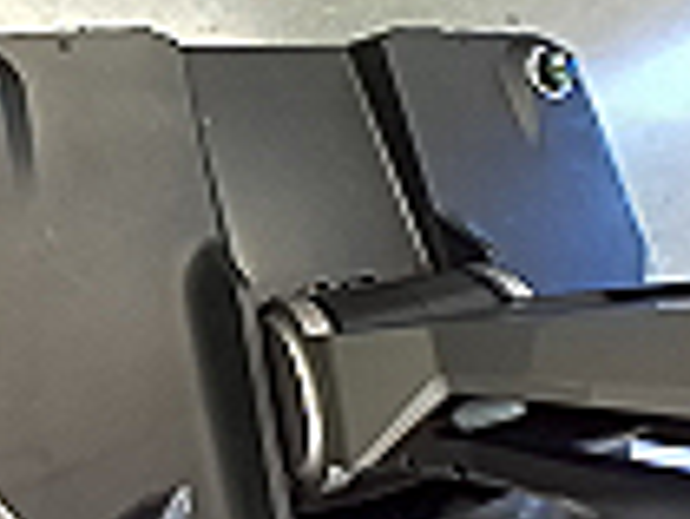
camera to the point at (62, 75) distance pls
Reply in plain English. Seen from the camera, the point at (62, 75) lies at a depth of 425 mm.
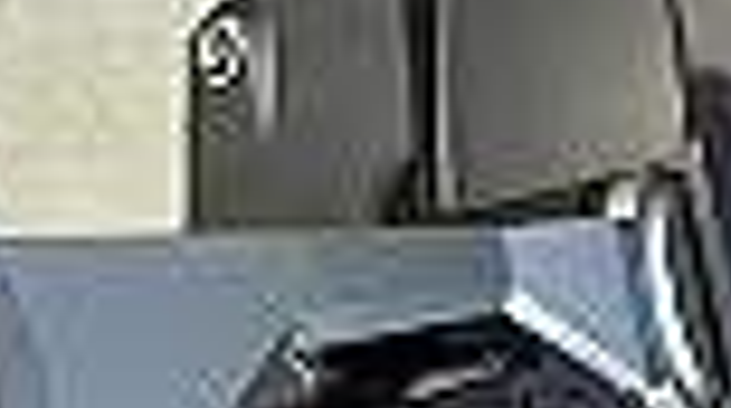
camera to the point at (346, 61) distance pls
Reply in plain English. Seen from the camera, the point at (346, 61) lies at a depth of 624 mm.
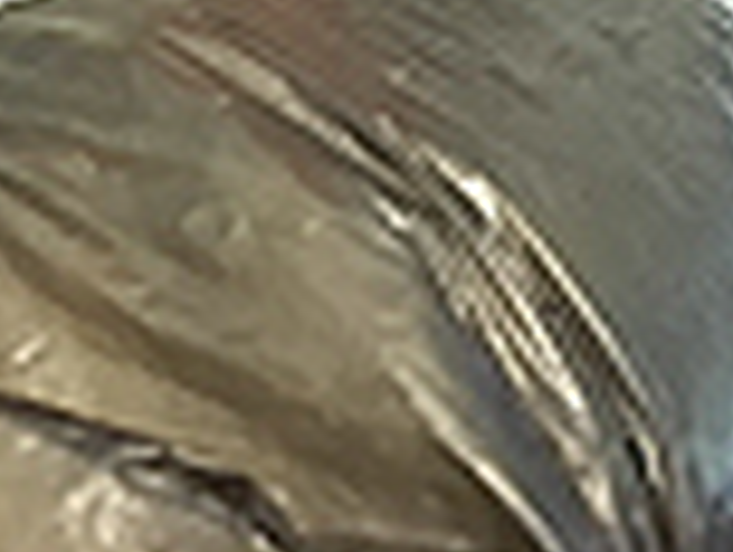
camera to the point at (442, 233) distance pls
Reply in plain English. Seen from the camera, the point at (442, 233) lies at a depth of 134 mm.
